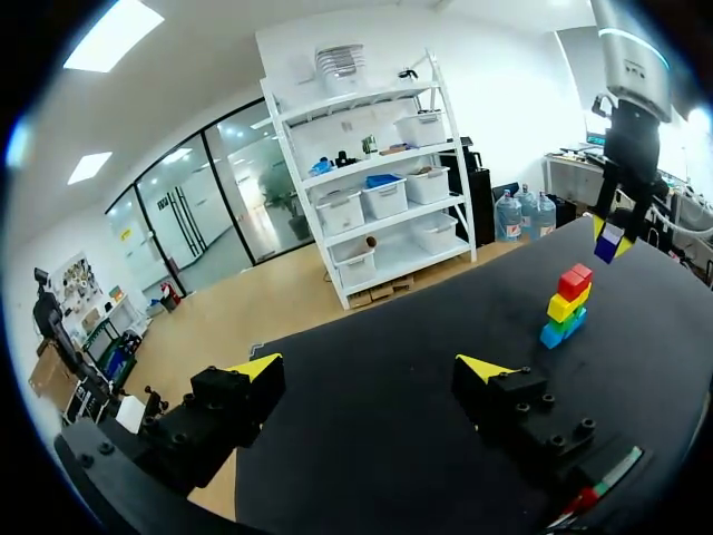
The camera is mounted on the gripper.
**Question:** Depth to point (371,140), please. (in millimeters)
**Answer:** About 1389 mm.

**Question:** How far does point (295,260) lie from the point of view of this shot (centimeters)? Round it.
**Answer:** 291 cm.

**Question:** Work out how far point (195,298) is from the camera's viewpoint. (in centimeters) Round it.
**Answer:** Estimated at 283 cm.

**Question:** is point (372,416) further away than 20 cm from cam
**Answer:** yes

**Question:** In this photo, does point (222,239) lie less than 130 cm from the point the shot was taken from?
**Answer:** no

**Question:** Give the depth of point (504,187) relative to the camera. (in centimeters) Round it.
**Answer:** Maybe 198 cm.

